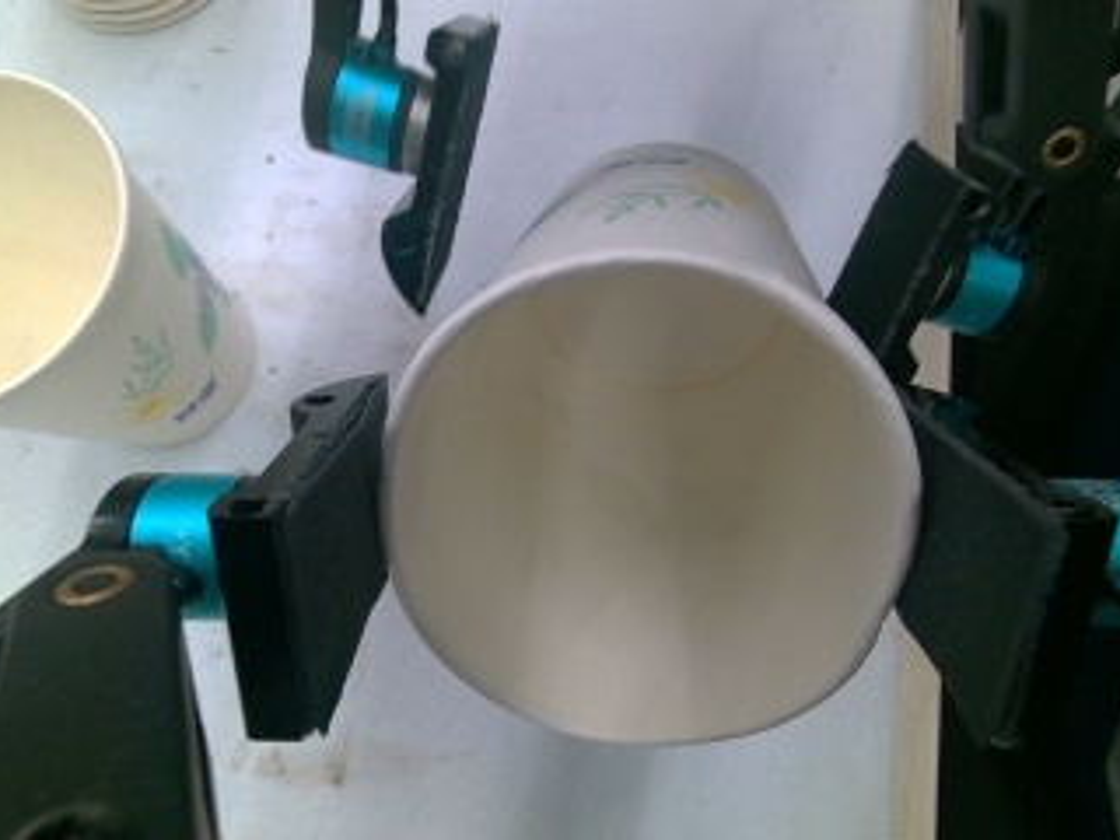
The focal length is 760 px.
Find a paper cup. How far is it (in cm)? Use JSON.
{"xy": [22, 306], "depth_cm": 19.6}
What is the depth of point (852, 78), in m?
0.235
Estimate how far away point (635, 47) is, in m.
0.241
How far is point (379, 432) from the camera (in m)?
0.093
